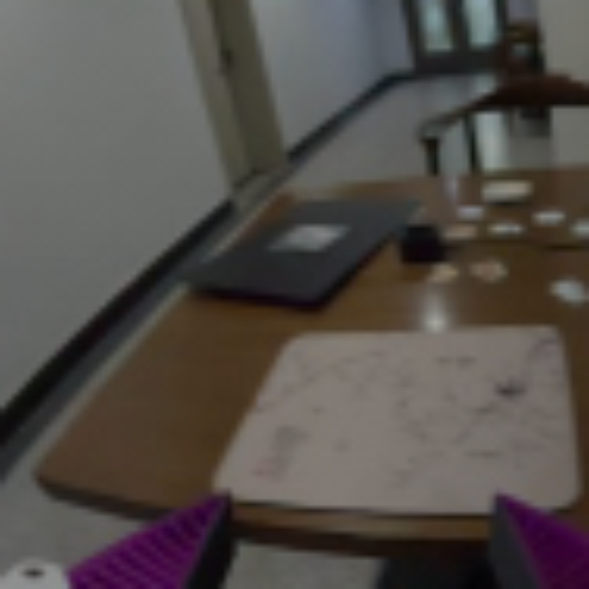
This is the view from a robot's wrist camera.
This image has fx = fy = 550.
Query: How much distance separates the camera from pixel 115,159 (feet)? Number only.
Result: 8.1
Query: From this vantage point, how far off is the wooden table at 222,391 (feet)? Number only.
Result: 1.7
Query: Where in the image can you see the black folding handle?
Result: not in the image
Query: Can you measure the white patterned mouse mat at 404,416 to pixel 222,291 (feet)? Number only.
Result: 1.1
Query: Check whether the camera can see a dark laptop. Reply YES or NO.
Result: YES
